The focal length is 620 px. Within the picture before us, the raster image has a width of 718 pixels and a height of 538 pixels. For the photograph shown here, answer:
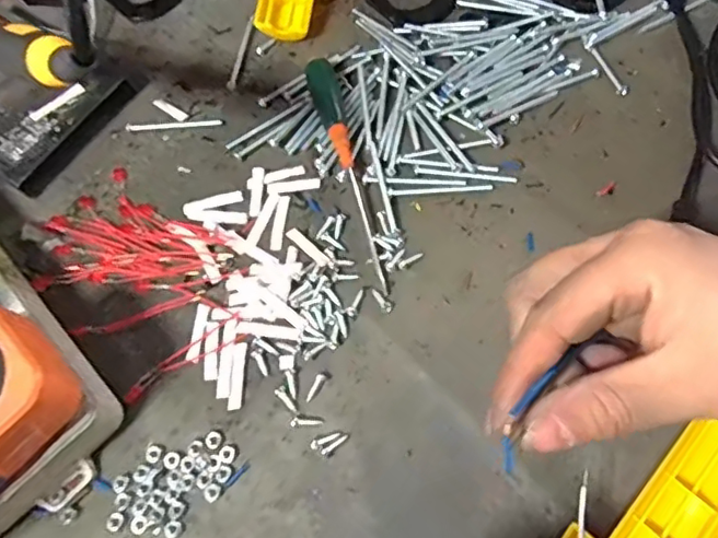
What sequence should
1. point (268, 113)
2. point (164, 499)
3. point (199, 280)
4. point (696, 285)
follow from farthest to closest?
1. point (268, 113)
2. point (199, 280)
3. point (164, 499)
4. point (696, 285)

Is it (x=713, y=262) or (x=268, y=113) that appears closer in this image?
(x=713, y=262)

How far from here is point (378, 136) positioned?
1.154 feet

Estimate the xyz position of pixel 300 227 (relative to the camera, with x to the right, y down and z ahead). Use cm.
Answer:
(-3.0, -2.3, 34.2)

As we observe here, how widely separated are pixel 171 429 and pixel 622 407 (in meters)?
0.214

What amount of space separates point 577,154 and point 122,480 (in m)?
0.278

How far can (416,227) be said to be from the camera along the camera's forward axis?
0.330 m

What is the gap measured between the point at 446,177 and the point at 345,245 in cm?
6.6

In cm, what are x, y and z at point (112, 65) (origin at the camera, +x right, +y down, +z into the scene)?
(-15.4, -13.0, 40.3)

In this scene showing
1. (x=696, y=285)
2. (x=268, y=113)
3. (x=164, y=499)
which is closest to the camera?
(x=696, y=285)

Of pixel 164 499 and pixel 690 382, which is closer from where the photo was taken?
pixel 690 382

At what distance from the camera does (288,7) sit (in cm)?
38.5

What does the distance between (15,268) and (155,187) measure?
0.260 feet

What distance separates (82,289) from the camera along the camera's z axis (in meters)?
0.349

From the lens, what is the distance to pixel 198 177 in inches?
14.38

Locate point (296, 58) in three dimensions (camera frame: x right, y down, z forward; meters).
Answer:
(-0.039, -0.133, 0.387)

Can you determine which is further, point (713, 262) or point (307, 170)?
point (307, 170)

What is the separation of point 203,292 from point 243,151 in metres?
0.086

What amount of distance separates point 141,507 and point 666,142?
31.7 centimetres

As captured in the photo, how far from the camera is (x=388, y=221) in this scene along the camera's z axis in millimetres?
331

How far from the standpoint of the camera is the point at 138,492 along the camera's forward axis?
306 mm

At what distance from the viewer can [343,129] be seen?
1.133 feet

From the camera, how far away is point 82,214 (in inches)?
14.48
